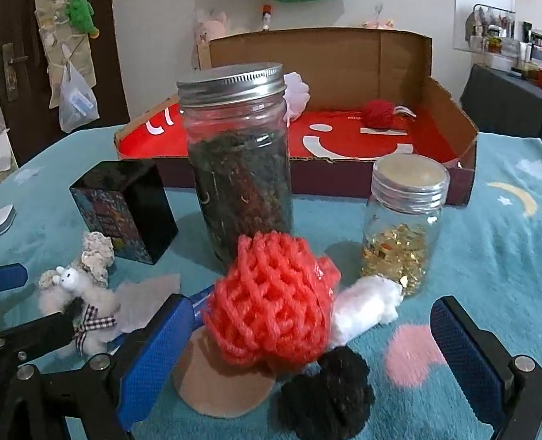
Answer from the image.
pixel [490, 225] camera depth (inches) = 8.1
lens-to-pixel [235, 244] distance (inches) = 7.0
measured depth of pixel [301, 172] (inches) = 9.8
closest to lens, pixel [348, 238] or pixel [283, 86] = pixel [283, 86]
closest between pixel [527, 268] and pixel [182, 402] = pixel [182, 402]
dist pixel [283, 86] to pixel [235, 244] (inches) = 3.6
